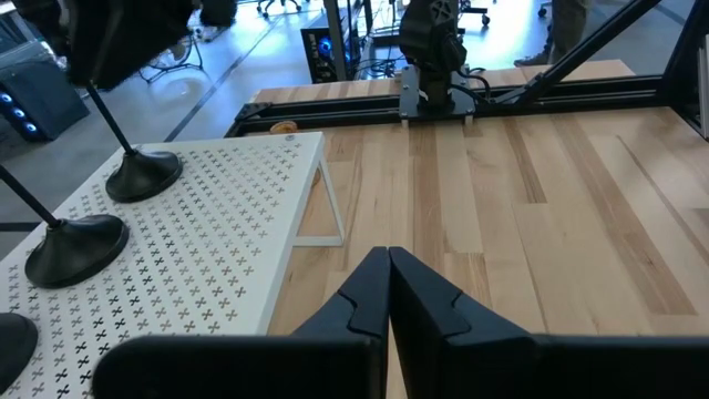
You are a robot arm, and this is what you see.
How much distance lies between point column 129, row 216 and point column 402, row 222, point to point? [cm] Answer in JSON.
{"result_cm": 31.2}
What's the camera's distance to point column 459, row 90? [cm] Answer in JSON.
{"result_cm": 65.3}
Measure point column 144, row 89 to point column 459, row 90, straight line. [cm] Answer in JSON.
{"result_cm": 379.5}
